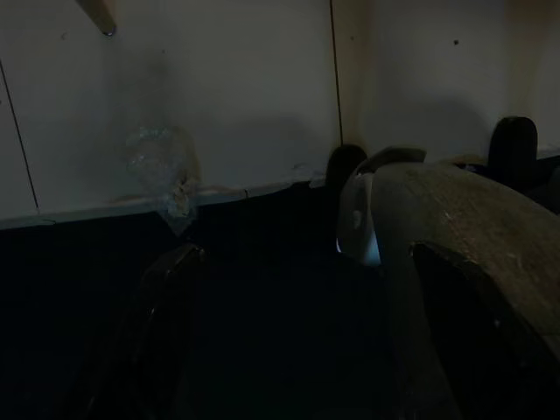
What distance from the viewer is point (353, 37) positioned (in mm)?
570

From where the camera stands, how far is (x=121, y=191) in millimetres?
616

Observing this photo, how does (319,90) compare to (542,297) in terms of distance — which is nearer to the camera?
(542,297)

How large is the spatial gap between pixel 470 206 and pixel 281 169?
1.575 ft

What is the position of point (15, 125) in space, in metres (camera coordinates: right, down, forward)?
(-0.459, -0.144, 0.606)

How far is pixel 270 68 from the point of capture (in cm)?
58.0

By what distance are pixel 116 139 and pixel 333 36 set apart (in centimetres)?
39.8

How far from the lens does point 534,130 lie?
58.3cm

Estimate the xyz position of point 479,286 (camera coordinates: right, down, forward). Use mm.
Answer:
(45, 17, 81)

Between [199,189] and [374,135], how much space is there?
1.025 feet

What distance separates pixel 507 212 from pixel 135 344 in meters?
0.139

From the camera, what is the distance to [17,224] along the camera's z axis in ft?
2.100

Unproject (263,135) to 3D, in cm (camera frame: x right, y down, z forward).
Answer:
(-3.3, -12.5, 60.0)

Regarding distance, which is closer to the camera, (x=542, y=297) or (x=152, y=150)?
(x=542, y=297)

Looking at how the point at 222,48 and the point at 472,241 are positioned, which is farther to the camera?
the point at 222,48

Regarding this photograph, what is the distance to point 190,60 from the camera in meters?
0.577

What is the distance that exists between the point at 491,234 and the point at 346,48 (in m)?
0.520

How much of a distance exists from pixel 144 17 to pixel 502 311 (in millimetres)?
650

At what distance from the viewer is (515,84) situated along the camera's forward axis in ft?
1.943

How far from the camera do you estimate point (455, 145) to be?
2.003 feet

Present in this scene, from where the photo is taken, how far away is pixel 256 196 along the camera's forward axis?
0.621 meters
